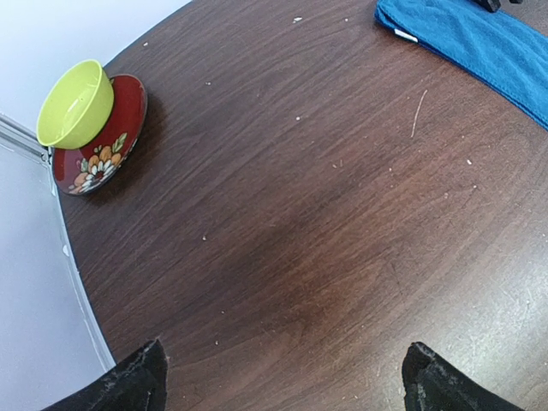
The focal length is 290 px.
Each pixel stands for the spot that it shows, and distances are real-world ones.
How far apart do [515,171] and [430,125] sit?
0.089m

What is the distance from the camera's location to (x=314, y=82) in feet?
0.816

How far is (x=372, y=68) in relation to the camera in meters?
0.241

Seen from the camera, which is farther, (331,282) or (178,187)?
(178,187)

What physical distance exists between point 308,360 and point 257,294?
2.51 inches

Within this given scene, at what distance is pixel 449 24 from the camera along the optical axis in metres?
0.229

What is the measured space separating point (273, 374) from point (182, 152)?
0.209 m

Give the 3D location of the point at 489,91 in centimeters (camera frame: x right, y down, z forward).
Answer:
(20.2, -11.9, 21.2)

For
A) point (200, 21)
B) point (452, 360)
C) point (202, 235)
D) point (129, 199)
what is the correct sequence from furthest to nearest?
point (200, 21), point (129, 199), point (202, 235), point (452, 360)

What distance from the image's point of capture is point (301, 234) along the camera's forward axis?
21.7 centimetres

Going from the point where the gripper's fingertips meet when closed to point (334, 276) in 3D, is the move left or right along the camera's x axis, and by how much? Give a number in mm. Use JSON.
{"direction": "right", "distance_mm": 38}

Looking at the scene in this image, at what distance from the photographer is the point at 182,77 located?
286 millimetres

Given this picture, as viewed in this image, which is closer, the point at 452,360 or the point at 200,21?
the point at 452,360

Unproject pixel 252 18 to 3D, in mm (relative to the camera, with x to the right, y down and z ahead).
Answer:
(-35, -237, 292)

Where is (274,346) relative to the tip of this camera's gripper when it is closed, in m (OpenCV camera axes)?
(-0.006, 0.046, 0.107)

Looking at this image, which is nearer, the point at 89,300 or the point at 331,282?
the point at 331,282

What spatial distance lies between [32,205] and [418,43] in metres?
0.500

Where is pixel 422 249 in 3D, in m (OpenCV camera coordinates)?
(0.105, 0.026, 0.195)

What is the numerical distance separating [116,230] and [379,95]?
0.281 m

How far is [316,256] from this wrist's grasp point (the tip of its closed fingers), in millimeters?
122

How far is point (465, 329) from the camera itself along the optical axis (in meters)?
0.173

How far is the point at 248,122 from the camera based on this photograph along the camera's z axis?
25.1 cm

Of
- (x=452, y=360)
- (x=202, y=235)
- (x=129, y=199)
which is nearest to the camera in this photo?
(x=452, y=360)

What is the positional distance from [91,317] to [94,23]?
0.375 meters

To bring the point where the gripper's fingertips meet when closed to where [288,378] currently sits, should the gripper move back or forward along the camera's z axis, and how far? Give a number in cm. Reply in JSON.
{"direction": "forward", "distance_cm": 9.8}

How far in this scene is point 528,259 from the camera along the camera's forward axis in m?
0.172

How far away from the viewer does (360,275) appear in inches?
7.89
